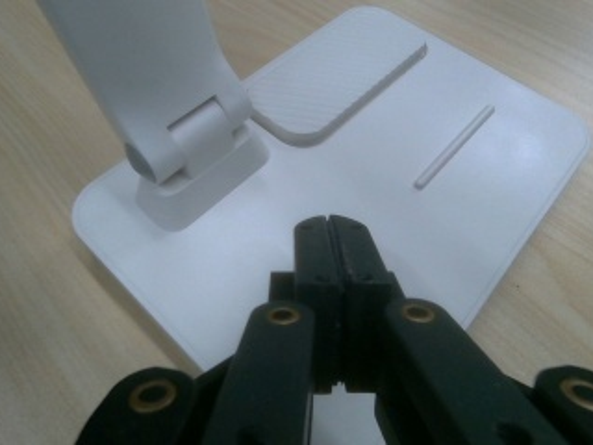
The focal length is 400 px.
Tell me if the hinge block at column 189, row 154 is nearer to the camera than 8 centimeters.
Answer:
no
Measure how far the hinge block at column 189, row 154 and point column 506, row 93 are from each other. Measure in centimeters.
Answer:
13
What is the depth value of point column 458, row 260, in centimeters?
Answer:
13
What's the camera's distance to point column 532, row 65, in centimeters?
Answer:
20
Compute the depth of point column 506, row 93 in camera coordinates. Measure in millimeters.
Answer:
167
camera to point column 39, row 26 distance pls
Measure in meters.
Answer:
0.21
